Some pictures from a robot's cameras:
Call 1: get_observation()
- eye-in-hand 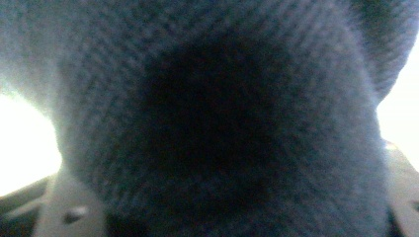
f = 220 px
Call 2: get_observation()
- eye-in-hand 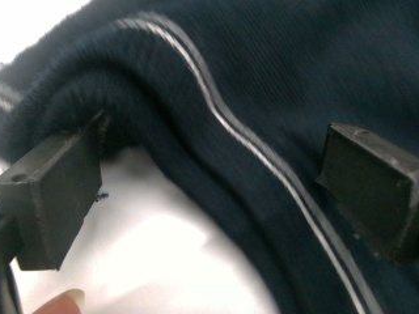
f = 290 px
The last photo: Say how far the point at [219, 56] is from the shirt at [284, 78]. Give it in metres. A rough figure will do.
0.03 metres
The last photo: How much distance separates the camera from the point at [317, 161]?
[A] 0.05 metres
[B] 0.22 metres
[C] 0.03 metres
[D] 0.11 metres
D
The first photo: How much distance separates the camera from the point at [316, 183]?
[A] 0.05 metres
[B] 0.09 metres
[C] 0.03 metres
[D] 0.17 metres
A
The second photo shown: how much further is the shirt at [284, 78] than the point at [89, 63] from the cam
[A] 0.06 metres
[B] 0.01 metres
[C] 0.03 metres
C
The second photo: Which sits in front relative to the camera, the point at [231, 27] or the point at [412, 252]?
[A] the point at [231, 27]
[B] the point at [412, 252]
B
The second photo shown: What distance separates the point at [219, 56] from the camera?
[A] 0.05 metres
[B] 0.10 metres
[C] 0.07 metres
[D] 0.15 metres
B
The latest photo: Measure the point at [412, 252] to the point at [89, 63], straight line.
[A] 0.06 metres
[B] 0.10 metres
B
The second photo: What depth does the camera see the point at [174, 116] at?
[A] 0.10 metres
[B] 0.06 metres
A
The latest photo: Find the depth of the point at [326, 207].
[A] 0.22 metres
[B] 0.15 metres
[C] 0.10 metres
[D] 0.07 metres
C
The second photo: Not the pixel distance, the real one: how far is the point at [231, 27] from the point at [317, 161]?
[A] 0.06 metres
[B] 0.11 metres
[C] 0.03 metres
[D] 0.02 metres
A
